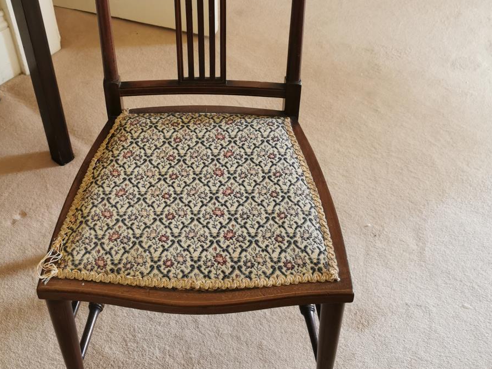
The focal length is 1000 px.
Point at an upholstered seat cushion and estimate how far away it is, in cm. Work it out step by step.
Location: (196, 206)
Edge pixels: (68, 211), (319, 203)
Span in the image = √((319 - 68)² + (211 - 203)²) = 251 px
Actual span ≈ 35.2 cm
Depth = focal length · actual span / span in the image = 1000 · 35.2 / 251 = 140.2 cm
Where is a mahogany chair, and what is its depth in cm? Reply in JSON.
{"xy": [200, 159], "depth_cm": 147.3}
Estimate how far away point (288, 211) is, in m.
1.393
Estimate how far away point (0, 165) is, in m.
1.981
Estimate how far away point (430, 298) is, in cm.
172.2
